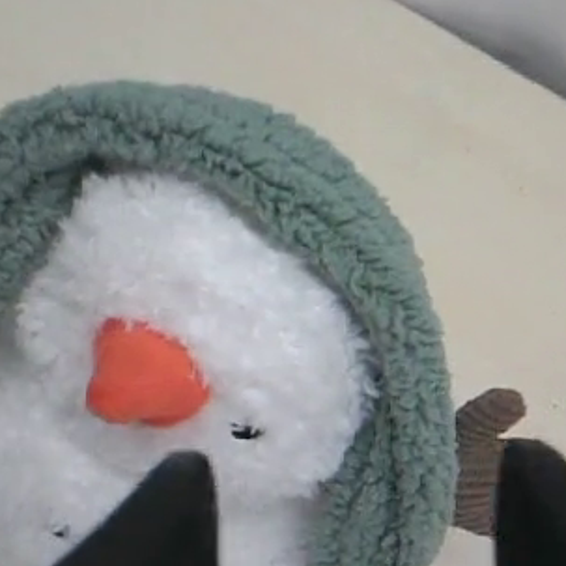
How far into the scene is the orange nose at (x=144, y=382), counting from the camera?
207mm
Could you tell me the width of the orange nose at (x=144, y=382)?
26mm
